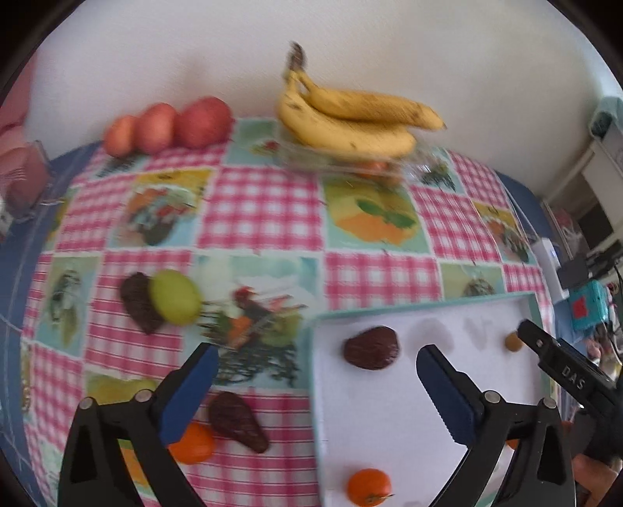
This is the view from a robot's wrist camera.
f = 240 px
(1) Of the green fruit @ <175, 297> and the small brown fruit @ <514, 342>, which lies nearer to the camera? Answer in JSON.
Solution: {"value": "green fruit"}
(2) How far away from the viewer does the orange @ <192, 443> sit? Give it in inches. Answer in JSON.
Solution: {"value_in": 4.5}
(3) Which sits further from the lens, the white tray @ <424, 309> or the dark avocado @ <371, 347>? Answer in JSON.
Solution: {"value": "white tray"}
(4) how far apart the dark avocado @ <371, 347> and the orange @ <192, 443>
Give it in inches. Answer in JSON.
Solution: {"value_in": 5.7}
(5) Would a 0.8 in slot accommodate the dark avocado @ <371, 347> widthwise? Answer in JSON.
Solution: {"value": false}
(6) how far between the white tray @ <424, 309> and the green fruit @ <175, 297>
Give it in inches. Answer in JSON.
Solution: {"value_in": 8.0}
